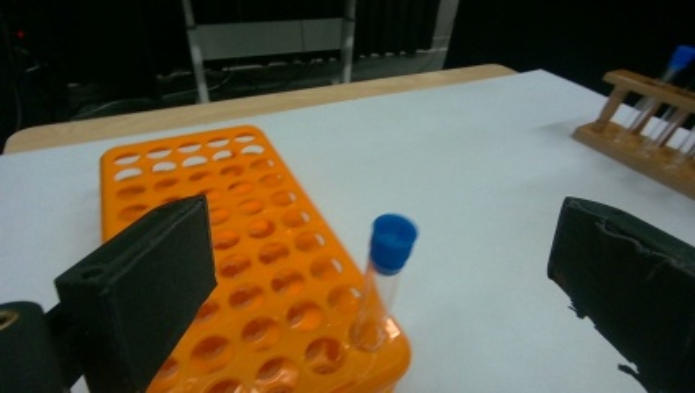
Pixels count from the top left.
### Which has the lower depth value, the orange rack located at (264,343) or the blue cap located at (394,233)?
the blue cap

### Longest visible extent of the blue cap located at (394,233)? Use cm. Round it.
2 cm

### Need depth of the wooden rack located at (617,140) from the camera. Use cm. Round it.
43 cm

